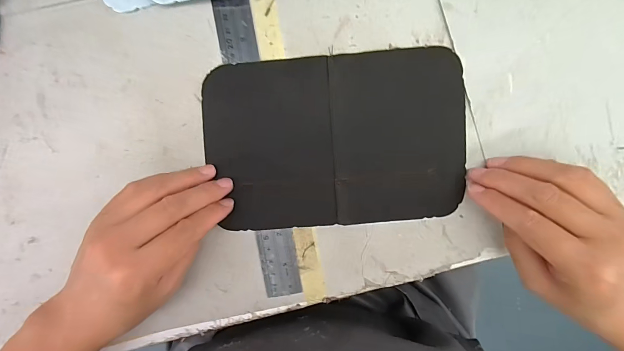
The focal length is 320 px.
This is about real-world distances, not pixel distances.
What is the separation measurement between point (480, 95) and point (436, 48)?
49 mm

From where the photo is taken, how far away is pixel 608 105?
9.53 inches

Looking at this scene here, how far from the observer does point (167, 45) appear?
25.1cm

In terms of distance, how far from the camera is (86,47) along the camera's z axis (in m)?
0.250

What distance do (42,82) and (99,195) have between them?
0.097 metres

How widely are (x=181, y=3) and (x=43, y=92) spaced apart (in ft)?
0.427

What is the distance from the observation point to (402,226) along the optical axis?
255 mm

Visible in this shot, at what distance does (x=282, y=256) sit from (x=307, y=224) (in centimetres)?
3.4

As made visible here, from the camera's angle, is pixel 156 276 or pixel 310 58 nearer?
pixel 156 276

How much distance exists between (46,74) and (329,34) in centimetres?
22.4

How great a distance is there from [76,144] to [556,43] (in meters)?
0.378

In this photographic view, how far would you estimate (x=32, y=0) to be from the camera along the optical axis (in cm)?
24.8

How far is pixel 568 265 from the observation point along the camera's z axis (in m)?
0.193

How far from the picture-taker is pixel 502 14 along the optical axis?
0.780 feet

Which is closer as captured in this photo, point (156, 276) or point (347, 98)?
point (156, 276)

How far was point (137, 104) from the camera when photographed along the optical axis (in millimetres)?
252

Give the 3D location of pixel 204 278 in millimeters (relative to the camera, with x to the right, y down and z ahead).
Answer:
(-87, 83, 260)

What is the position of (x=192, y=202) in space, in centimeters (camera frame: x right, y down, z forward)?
(-8.4, 1.9, 22.5)

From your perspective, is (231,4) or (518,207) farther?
(231,4)

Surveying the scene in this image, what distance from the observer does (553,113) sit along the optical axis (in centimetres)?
24.3

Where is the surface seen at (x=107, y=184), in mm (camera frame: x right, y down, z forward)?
(-166, 7, 261)
